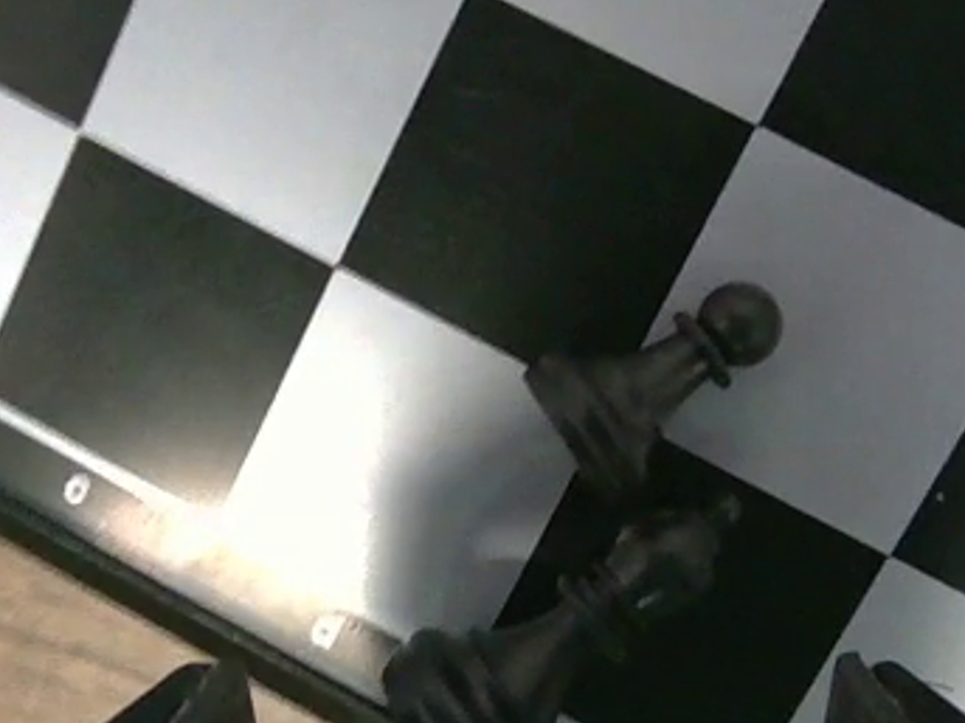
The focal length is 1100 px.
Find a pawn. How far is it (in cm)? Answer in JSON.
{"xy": [654, 386], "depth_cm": 10.2}
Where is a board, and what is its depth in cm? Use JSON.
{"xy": [274, 26], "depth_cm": 11.2}
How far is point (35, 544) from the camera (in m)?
0.123
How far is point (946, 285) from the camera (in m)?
0.106
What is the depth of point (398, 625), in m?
0.118
